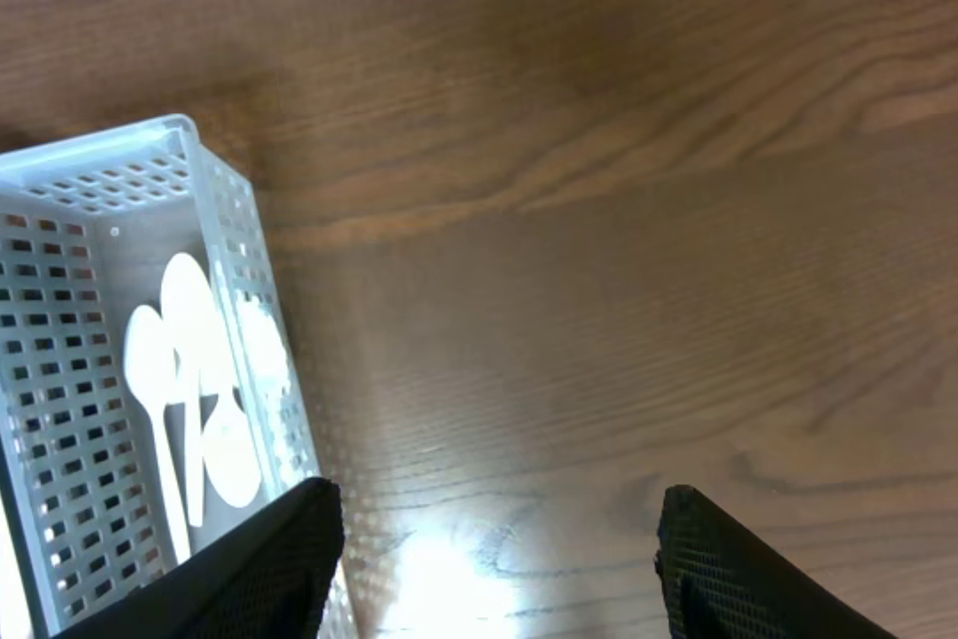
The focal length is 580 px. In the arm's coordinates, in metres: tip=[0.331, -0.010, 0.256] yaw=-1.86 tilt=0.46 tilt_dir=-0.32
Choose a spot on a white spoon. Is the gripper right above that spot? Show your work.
White spoon: pixel (185, 291)
Going straight down, the gripper lands at: (492, 384)
Error right in the image ~ -0.186 m
Error up in the image ~ 0.055 m
Image right, in the arm's axes = (cos(yaw), sin(yaw)) = (cos(-1.86), sin(-1.86)) = (-0.285, -0.958)
Image up, in the arm's axes = (-sin(yaw), cos(yaw)) = (0.958, -0.285)
Move = error right * image right + error up * image up = -0.186 * (-0.285, -0.958) + 0.055 * (0.958, -0.285) = (0.106, 0.163) m
New position = tip + move = (0.331, -0.010) + (0.106, 0.163) = (0.437, 0.153) m
Length of the move = sqrt(0.106**2 + 0.163**2) = 0.194 m
Lined up (within 0.02 m)? 0.194 >= 0.02, so no
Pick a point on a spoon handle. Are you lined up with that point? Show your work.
Spoon handle: pixel (169, 481)
Going straight down, the gripper lands at: (492, 384)
Error right in the image ~ -0.200 m
Error up in the image ~ -0.063 m
Image right, in the arm's axes = (cos(yaw), sin(yaw)) = (cos(-1.86), sin(-1.86)) = (-0.285, -0.958)
Image up, in the arm's axes = (-sin(yaw), cos(yaw)) = (0.958, -0.285)
Move = error right * image right + error up * image up = -0.200 * (-0.285, -0.958) + (-0.063) * (0.958, -0.285) = (-0.003, 0.210) m
New position = tip + move = (0.331, -0.010) + (-0.003, 0.210) = (0.328, 0.200) m
Length of the move = sqrt((-0.003)**2 + 0.210**2) = 0.210 m
Lined up (within 0.02 m)? 0.210 >= 0.02, so no
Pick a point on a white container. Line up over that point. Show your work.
White container: pixel (73, 212)
Going straight down, the gripper lands at: (492, 384)
Error right in the image ~ -0.247 m
Error up in the image ~ 0.101 m
Image right, in the arm's axes = (cos(yaw), sin(yaw)) = (cos(-1.86), sin(-1.86)) = (-0.285, -0.958)
Image up, in the arm's axes = (-sin(yaw), cos(yaw)) = (0.958, -0.285)
Move = error right * image right + error up * image up = -0.247 * (-0.285, -0.958) + 0.101 * (0.958, -0.285) = (0.167, 0.208) m
New position = tip + move = (0.331, -0.010) + (0.167, 0.208) = (0.498, 0.198) m
Length of the move = sqrt(0.167**2 + 0.208**2) = 0.267 m
Lined up already (within 0.02 m)? 0.267 >= 0.02, so no
